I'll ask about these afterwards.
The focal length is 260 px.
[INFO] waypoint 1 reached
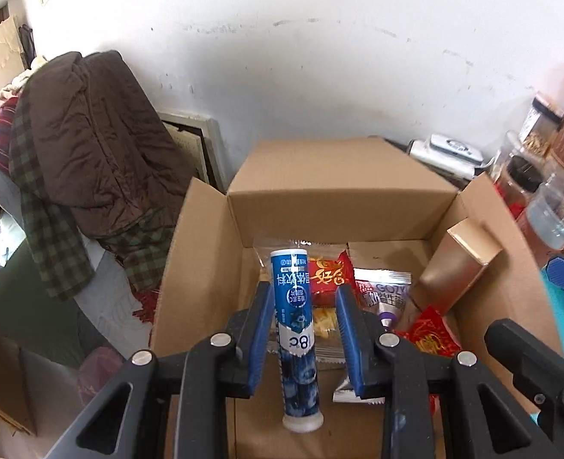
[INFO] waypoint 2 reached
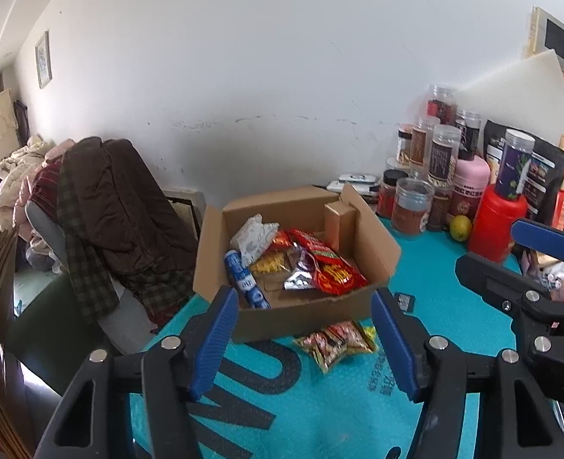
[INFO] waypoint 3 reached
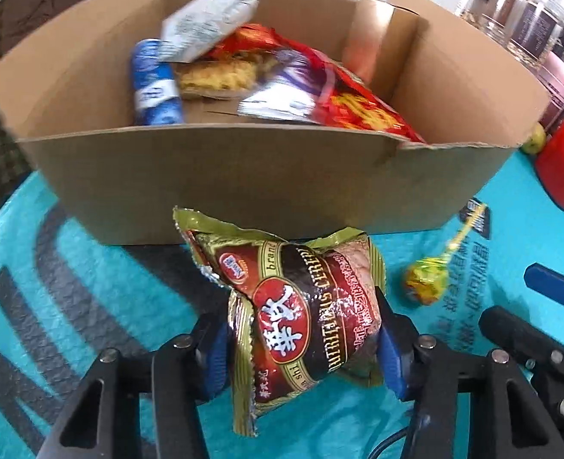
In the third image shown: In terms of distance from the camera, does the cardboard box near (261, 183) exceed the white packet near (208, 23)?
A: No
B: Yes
A: No
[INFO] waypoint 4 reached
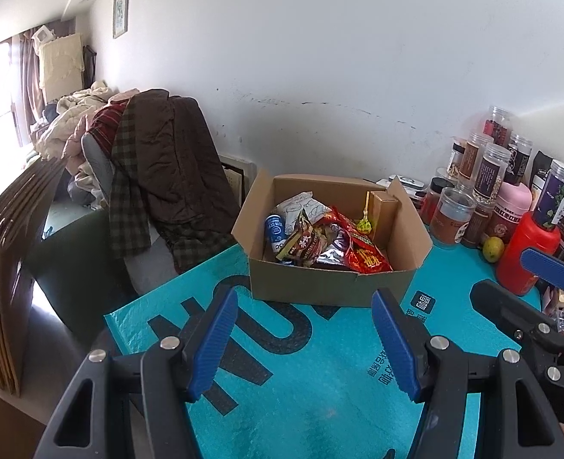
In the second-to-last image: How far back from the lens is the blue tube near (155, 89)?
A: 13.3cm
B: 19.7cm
A: 13.3cm
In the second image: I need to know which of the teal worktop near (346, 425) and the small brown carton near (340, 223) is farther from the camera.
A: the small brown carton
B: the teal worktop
A: the small brown carton
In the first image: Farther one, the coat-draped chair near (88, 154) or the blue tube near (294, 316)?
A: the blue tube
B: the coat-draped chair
B: the coat-draped chair
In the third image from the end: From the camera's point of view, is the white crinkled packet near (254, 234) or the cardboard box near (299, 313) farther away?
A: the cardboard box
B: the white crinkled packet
B: the white crinkled packet
